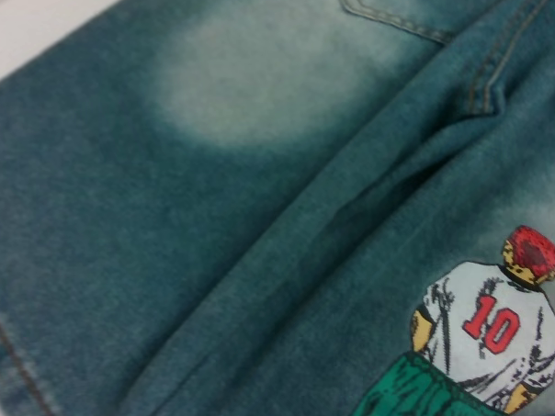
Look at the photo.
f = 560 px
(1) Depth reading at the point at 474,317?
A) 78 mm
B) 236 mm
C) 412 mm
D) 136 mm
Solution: B
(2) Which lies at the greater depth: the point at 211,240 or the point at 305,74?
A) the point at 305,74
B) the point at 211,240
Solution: A
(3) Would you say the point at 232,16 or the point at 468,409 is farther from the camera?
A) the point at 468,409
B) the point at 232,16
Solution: B
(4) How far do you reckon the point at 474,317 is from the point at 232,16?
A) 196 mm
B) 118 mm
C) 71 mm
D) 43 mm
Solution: A
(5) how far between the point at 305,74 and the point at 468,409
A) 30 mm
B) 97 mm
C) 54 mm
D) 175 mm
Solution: D
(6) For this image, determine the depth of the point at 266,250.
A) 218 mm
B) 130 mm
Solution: A
